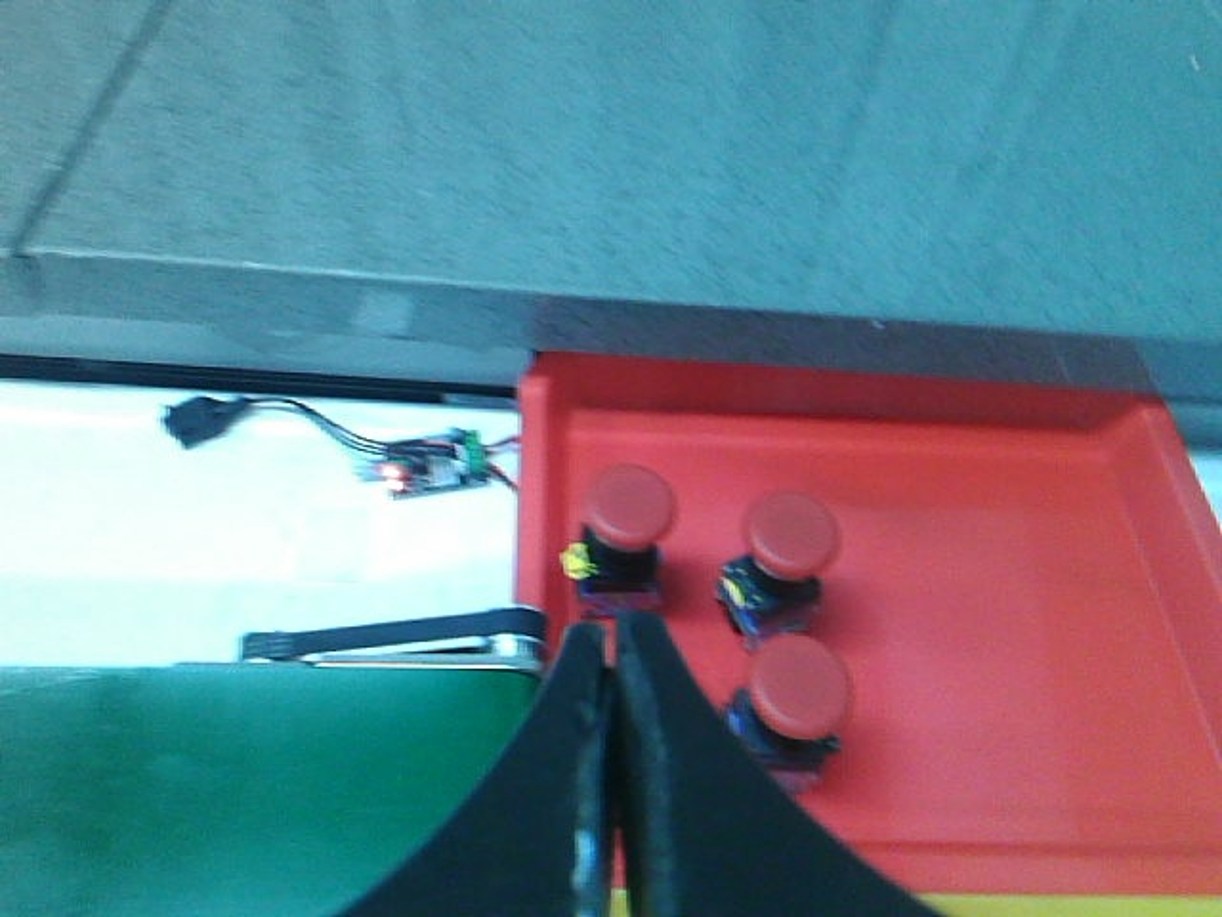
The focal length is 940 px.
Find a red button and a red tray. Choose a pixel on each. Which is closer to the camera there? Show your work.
Red button: pixel (799, 686), depth ≈ 33.1 cm
Red tray: pixel (1024, 581), depth ≈ 45.2 cm
Comparison: 33.1 < 45.2
Closer: red button
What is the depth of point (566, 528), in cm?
44.5
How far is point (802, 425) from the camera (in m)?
0.498
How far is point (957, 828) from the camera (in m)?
0.380
